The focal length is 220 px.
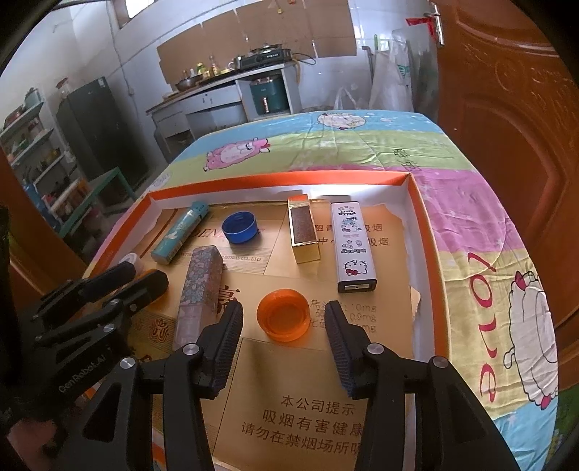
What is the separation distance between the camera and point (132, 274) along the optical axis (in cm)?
16.8

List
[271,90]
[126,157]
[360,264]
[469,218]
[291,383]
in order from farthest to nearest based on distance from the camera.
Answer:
[126,157] > [271,90] > [469,218] > [360,264] > [291,383]

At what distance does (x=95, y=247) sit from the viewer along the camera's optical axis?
4.378ft

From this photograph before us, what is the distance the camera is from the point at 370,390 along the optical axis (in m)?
0.06

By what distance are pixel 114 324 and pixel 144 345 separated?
0.06 m

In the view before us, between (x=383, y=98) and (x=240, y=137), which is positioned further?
(x=383, y=98)

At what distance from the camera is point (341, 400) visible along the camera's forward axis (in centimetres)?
9.6

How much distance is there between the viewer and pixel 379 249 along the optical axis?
0.495ft

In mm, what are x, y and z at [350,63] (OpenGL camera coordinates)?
(511, 1452, -1263)

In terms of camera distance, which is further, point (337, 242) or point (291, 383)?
point (337, 242)

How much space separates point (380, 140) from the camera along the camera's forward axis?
27.8 cm

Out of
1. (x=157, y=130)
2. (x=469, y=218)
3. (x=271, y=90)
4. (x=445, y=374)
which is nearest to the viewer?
(x=445, y=374)

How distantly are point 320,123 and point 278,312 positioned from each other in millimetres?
354

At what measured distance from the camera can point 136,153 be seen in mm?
2059

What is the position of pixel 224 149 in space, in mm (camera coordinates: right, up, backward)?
(-109, 177, -363)

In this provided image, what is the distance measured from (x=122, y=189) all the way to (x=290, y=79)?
202.3 cm

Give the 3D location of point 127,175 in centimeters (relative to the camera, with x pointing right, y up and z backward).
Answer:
(-180.3, 82.4, -198.7)

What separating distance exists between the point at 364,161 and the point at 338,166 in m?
0.03

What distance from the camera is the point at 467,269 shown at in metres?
0.13

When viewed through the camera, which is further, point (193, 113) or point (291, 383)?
point (193, 113)

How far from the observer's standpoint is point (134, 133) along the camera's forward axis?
76.64 inches

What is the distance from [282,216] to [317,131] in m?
0.21

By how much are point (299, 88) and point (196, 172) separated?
5.457 ft
